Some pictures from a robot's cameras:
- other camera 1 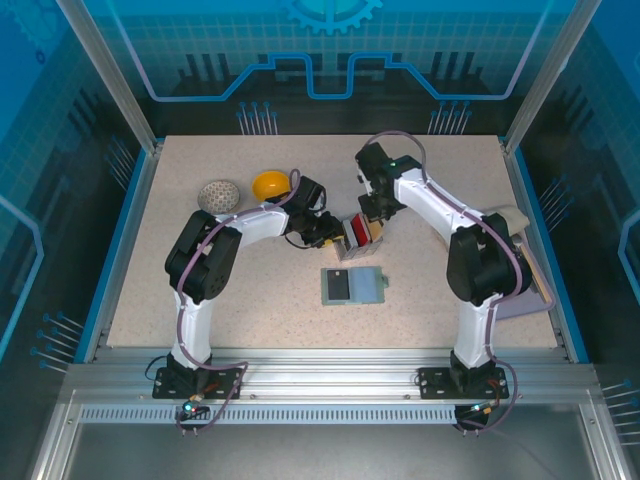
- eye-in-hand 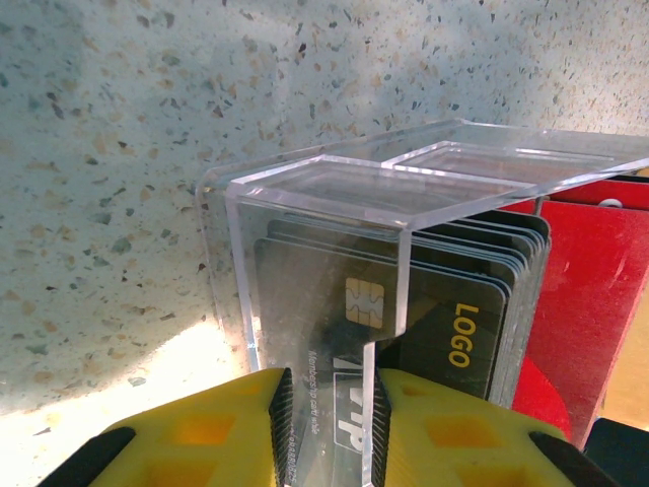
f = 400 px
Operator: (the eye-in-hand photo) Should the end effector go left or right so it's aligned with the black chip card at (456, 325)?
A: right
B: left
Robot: A
